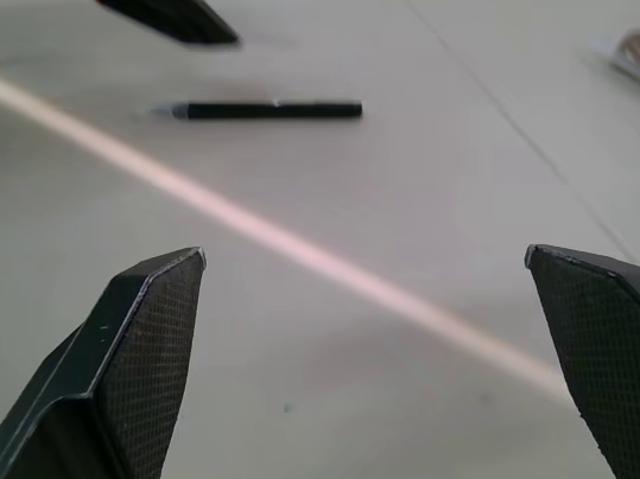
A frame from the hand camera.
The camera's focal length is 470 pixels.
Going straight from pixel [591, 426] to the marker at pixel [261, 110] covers 26.9 centimeters.
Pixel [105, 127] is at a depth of 29.5 centimeters.
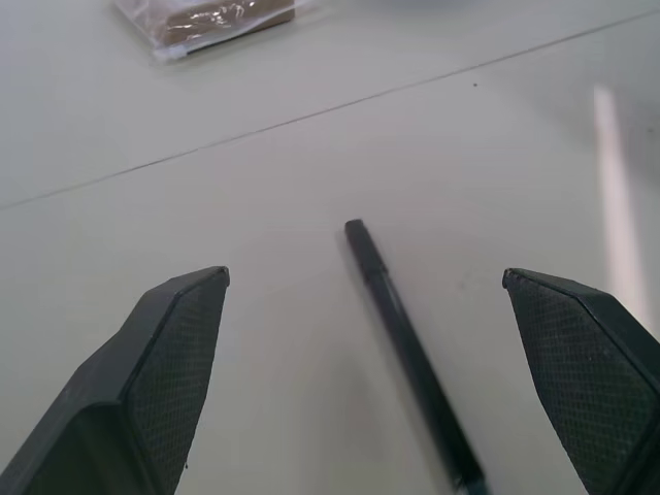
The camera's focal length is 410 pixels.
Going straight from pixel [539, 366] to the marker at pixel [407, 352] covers 6.7 centimeters.
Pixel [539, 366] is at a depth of 8.6 centimeters.
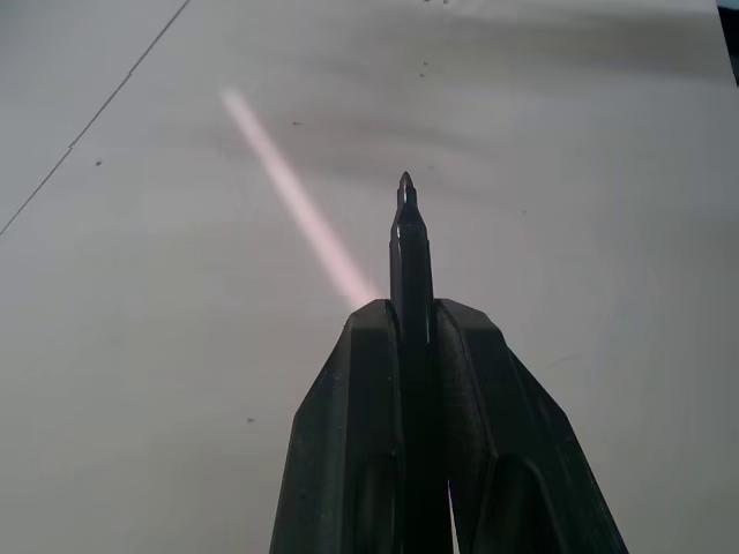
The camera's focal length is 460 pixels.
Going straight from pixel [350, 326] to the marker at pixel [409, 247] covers 2.5 centimeters.
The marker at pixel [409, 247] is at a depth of 9.7 centimeters.
